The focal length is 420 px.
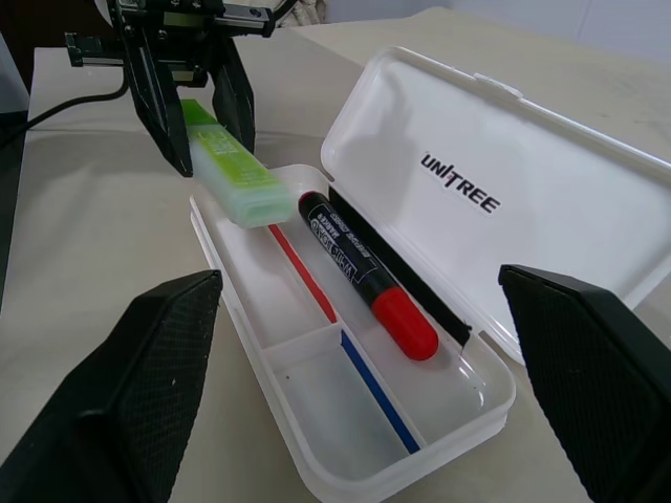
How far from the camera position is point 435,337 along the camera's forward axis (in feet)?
0.450

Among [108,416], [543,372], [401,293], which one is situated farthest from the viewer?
[401,293]

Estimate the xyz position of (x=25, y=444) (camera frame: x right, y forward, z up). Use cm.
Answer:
(-3.9, 5.2, -2.4)

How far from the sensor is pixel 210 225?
0.563 feet

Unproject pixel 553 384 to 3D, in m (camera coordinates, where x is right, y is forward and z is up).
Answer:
(0.041, 0.076, -0.024)

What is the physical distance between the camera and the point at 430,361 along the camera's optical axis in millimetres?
142

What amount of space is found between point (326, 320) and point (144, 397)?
97 millimetres

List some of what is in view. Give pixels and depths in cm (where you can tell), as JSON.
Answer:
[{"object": "pencil case", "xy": [316, 441]}, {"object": "red marker", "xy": [367, 286], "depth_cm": 15.2}]

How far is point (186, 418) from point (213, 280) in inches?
1.10

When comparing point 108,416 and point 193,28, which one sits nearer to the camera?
point 108,416

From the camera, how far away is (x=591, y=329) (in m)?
0.065

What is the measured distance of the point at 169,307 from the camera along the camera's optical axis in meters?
0.069

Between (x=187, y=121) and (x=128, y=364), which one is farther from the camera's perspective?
(x=187, y=121)

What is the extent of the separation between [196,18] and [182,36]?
0.011 meters

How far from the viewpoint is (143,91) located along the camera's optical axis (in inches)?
6.66

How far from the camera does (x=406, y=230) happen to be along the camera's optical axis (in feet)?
0.560

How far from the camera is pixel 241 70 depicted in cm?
19.6

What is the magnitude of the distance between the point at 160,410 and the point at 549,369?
69 millimetres
